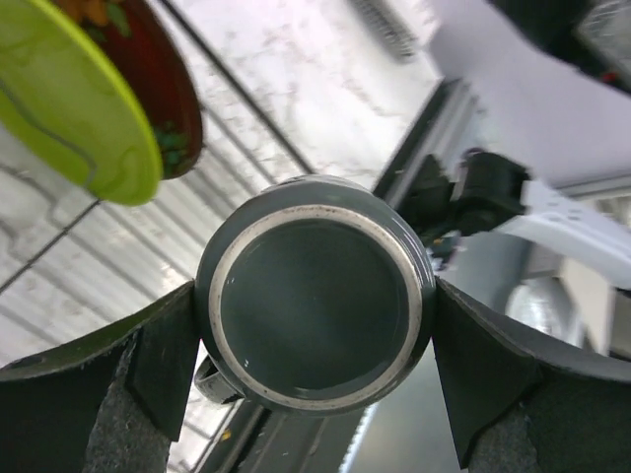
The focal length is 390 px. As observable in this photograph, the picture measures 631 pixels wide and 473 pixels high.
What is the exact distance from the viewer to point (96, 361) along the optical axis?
0.242 feet

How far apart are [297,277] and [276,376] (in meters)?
0.035

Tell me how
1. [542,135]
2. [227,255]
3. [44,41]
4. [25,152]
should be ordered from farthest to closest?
[542,135] → [25,152] → [44,41] → [227,255]

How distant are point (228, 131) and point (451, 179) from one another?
15.12 inches

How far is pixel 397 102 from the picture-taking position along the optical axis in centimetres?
56.0

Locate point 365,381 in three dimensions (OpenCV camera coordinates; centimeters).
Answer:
(1.5, 4.8, 12.9)

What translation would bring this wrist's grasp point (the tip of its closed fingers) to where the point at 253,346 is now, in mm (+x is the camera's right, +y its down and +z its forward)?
(-21, 18, -20)

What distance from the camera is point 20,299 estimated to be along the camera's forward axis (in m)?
0.264

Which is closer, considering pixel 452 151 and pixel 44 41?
pixel 44 41

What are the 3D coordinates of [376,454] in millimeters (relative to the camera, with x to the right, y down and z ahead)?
(65, 258, 457)

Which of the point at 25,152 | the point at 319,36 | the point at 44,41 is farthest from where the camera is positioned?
the point at 319,36

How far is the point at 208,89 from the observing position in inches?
14.60

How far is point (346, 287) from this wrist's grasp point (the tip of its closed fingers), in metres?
0.025

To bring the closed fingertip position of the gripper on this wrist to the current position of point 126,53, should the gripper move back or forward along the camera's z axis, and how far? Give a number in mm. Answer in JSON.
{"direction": "forward", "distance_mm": 54}

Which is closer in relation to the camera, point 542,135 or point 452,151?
point 452,151

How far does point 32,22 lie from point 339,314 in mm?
186

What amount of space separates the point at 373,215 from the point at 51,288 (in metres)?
0.264

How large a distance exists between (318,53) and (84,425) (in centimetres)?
47.8

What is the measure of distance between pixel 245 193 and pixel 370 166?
0.193 m

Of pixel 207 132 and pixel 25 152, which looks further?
pixel 207 132

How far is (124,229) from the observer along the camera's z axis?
31.1 centimetres

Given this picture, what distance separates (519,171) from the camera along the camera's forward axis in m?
0.445

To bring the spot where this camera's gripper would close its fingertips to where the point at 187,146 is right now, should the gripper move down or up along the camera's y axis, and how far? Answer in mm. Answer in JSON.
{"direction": "up", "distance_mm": 76}

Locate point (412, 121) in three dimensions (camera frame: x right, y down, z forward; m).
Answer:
(0.138, -0.175, 0.580)

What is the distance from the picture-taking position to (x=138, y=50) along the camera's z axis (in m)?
0.202

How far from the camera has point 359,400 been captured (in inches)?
5.10

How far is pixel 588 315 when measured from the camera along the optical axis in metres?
0.747
